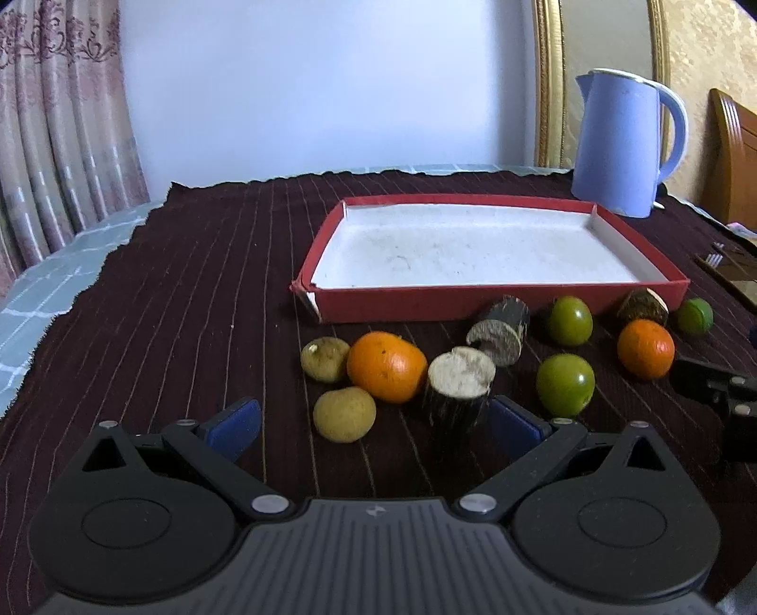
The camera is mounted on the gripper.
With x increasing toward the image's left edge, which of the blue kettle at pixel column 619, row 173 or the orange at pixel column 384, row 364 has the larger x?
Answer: the orange
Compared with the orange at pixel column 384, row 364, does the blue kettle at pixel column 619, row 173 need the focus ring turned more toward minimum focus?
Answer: no
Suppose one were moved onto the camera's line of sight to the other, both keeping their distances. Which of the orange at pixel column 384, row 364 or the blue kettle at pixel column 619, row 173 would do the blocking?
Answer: the orange
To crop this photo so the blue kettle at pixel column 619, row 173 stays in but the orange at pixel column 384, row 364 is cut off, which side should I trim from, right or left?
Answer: left
